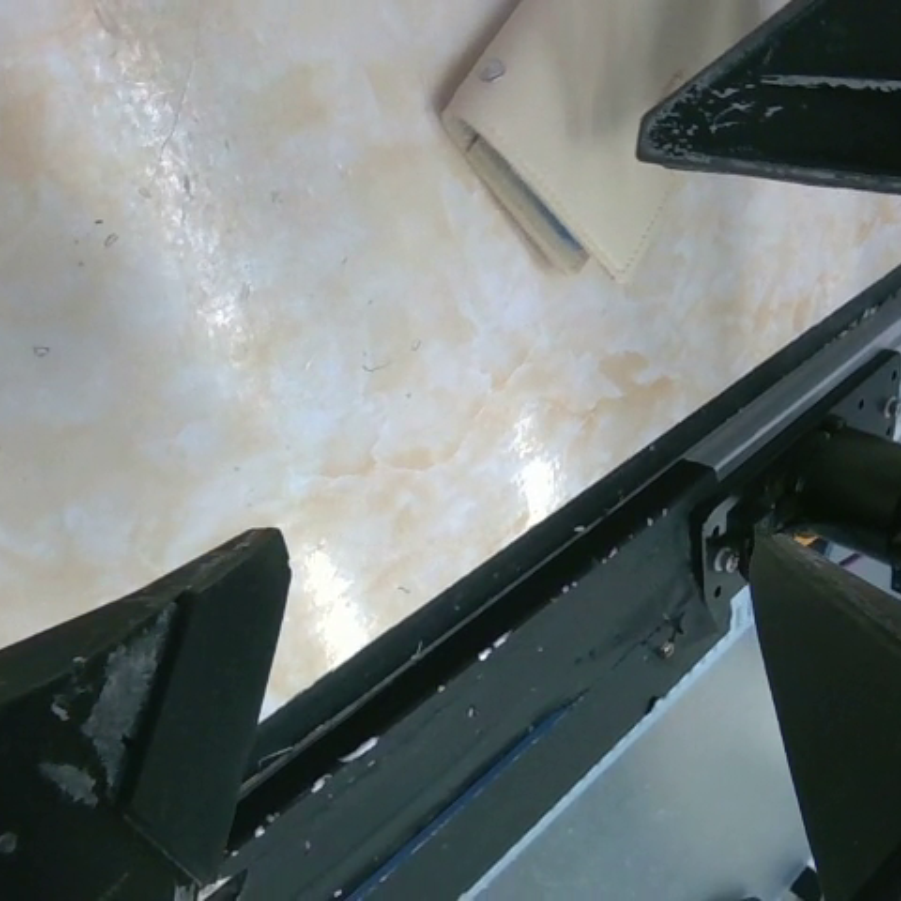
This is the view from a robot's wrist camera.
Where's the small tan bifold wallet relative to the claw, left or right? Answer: right
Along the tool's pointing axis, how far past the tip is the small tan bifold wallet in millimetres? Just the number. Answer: 177
